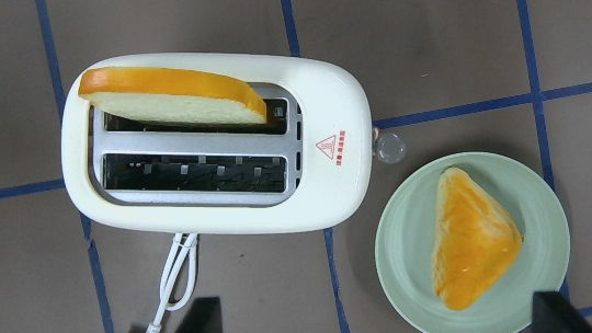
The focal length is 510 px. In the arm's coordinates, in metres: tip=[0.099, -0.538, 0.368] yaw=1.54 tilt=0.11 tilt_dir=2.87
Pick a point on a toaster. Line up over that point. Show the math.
Toaster: at (293, 172)
Going straight down, the gripper lands at: (346, 200)
Error right in the image ≈ -0.038 m
Error up in the image ≈ 0.021 m
Image right, in the arm's axes = (cos(yaw), sin(yaw)) = (cos(1.54), sin(1.54)) = (0.031, 1.000)
Image up, in the arm's axes = (-sin(yaw), cos(yaw)) = (-1.000, 0.031)
Move = error right * image right + error up * image up = -0.038 * (0.031, 1.000) + 0.021 * (-1.000, 0.031) = (-0.022, -0.037) m
New position = tip + move = (0.099, -0.538) + (-0.022, -0.037) = (0.077, -0.575) m
Distance to move = sqrt((-0.022)^2 + (-0.037)^2) = 0.043 m
Lined up before the move (within 0.02 m)? 0.043 >= 0.02, so no
